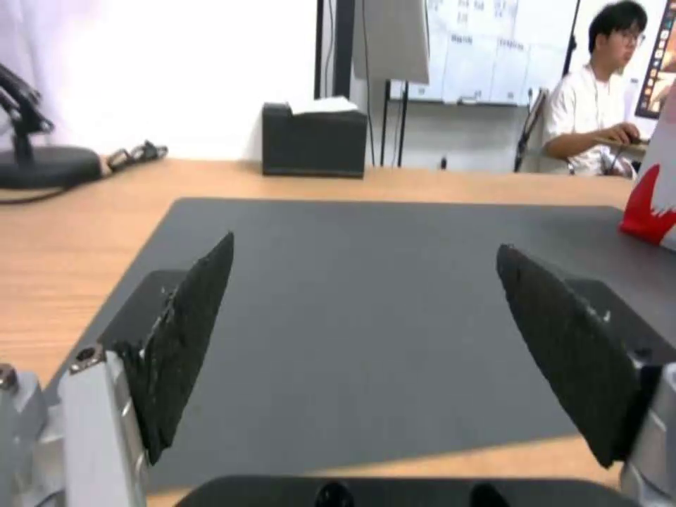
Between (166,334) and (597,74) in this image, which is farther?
(597,74)

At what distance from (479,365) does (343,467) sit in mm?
135

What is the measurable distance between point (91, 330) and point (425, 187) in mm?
548

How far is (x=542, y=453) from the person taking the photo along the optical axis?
210mm

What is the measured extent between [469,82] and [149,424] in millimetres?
3306

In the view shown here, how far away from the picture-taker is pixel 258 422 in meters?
0.21

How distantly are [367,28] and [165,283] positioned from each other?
190.2 cm

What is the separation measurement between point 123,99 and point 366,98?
8.125 ft

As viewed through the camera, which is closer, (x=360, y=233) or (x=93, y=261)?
(x=93, y=261)

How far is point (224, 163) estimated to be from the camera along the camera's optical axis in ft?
2.33

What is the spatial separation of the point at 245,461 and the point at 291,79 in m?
0.65

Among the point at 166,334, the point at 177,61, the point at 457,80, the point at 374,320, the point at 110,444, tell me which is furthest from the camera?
the point at 457,80

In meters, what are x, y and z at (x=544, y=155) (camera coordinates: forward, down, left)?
(2.017, -0.448, -1.235)

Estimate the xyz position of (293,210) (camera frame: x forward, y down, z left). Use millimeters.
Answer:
(489, -48, 62)

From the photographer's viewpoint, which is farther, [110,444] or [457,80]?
[457,80]

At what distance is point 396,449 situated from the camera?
0.20 m

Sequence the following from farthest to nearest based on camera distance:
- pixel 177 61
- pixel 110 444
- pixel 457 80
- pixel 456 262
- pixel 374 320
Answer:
1. pixel 457 80
2. pixel 177 61
3. pixel 456 262
4. pixel 374 320
5. pixel 110 444

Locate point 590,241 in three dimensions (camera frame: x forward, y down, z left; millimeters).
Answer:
(500, -16, -374)

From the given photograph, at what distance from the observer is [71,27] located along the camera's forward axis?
624mm

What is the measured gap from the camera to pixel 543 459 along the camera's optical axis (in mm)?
207

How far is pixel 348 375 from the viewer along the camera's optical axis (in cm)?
24.6

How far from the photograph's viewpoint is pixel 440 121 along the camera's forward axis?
3.14m

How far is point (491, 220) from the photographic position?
0.53 metres
